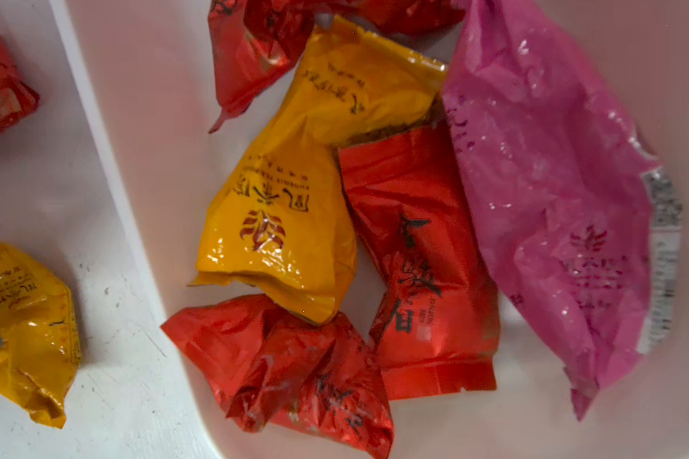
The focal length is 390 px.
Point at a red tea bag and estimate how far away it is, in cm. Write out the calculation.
Pixel: (260, 27)
Edges: (211, 33), (311, 31)
Apparent span = √((311 - 211)² + (33 - 31)²) = 100 px
Physical span ≈ 3.7 cm
Distance from the camera = focal length · physical span / apparent span = 390 · 3.7 / 100 = 14.4 cm
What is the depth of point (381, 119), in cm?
13.8
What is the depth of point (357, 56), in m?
0.137
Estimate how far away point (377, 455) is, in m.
0.139
